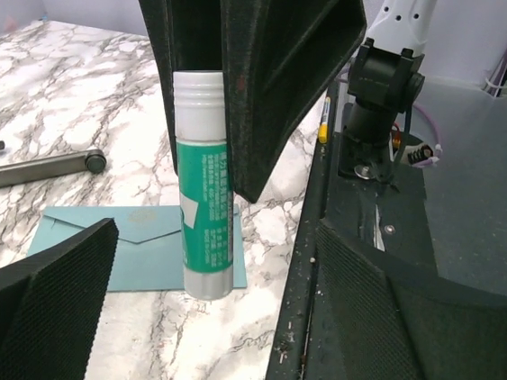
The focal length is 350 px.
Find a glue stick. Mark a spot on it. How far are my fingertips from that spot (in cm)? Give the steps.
Where the fingertips would meet: pixel (216, 227), depth ≈ 14.9 cm
Glue stick: pixel (206, 195), depth ≈ 11.8 cm
Ahead = object depth − fingertip depth = 11.8 − 14.9 = -3.1 cm
Right of the fingertips ≈ -0.2 cm
Down from the fingertips ≈ -1.4 cm
Straight-line distance = √(ahead² + right² + down²) = √((-3.1)² + (-0.2)² + (-1.4)²) = 3.4 cm
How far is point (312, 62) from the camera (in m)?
0.129
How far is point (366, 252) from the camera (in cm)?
10.6
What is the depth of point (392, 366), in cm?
8.4
